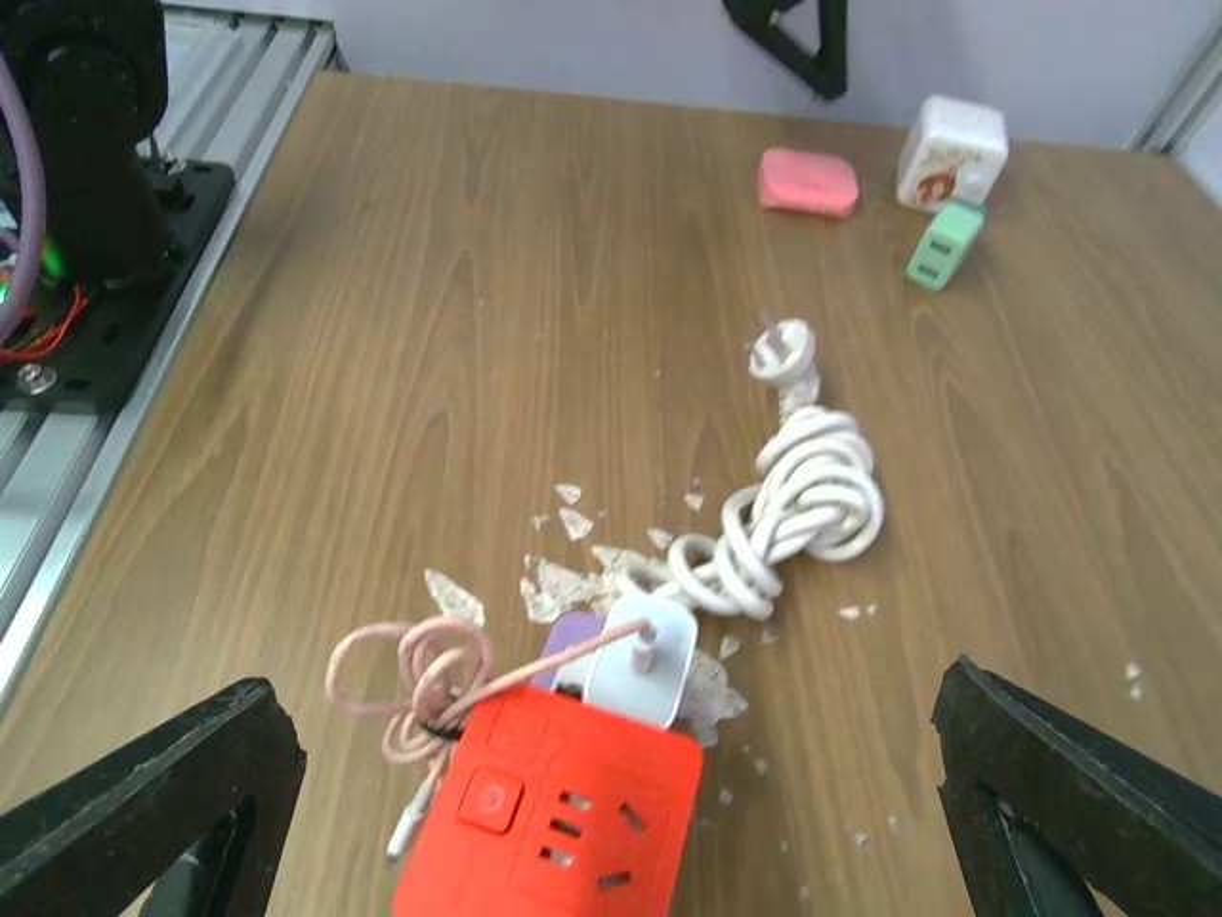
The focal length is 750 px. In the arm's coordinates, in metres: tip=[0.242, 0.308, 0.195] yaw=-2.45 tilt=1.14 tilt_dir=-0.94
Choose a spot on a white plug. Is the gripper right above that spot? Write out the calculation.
White plug: at (638, 673)
Spot straight below the gripper: (565, 865)
Error right in the image ≈ 0.020 m
Error up in the image ≈ 0.054 m
Image right, in the arm's axes = (cos(yaw), sin(yaw)) = (cos(-2.45), sin(-2.45)) = (-0.770, -0.638)
Image up, in the arm's axes = (-sin(yaw), cos(yaw)) = (0.638, -0.770)
Move = error right × image right + error up × image up = 0.020 × (-0.770, -0.638) + 0.054 × (0.638, -0.770) = (0.019, -0.054) m
Target = tip + move = (0.242, 0.308) + (0.019, -0.054) = (0.261, 0.254) m
Distance to move = √(0.019² + (-0.054)²) = 0.057 m
Lined up (within 0.02 m)? 0.057 ≥ 0.02, so no
